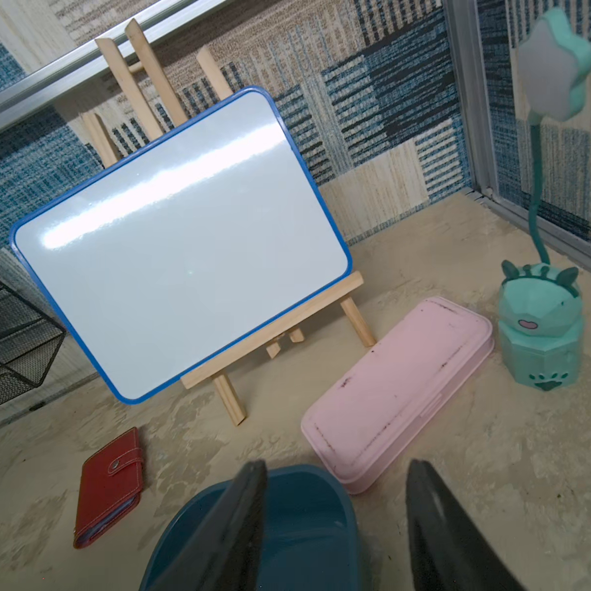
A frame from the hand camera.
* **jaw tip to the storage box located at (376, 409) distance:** 22.0 centimeters
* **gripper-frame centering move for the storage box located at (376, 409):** right: 3.5 centimeters and down: 13.9 centimeters
